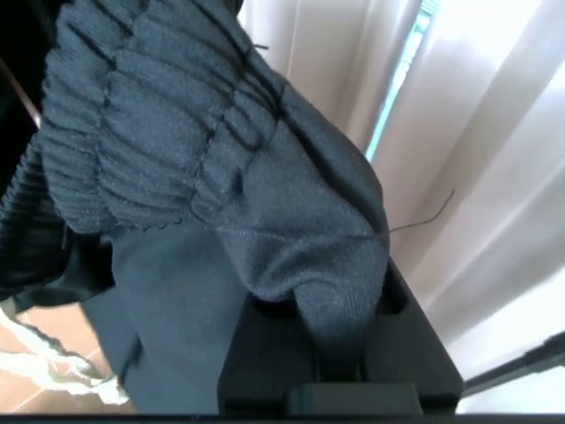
lens-to-point at 554,171 distance:
23.0 in
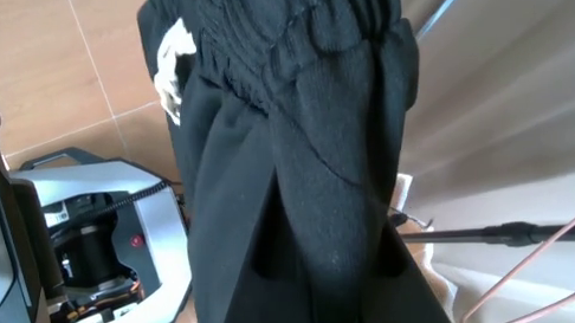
lens-to-point at 147,143 distance:
51.7 in
